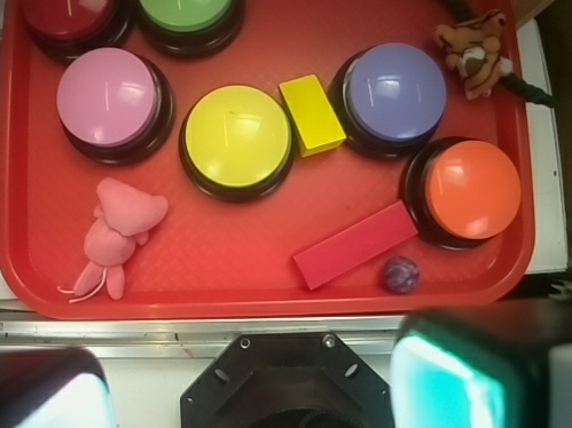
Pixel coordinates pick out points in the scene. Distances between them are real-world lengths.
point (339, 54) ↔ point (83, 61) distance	19.9 cm.
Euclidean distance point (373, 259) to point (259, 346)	11.0 cm.
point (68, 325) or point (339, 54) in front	Point (68, 325).
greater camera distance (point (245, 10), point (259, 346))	Point (245, 10).
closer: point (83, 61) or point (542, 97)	Point (83, 61).
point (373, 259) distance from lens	29.9 cm.
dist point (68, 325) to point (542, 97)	41.7 cm.
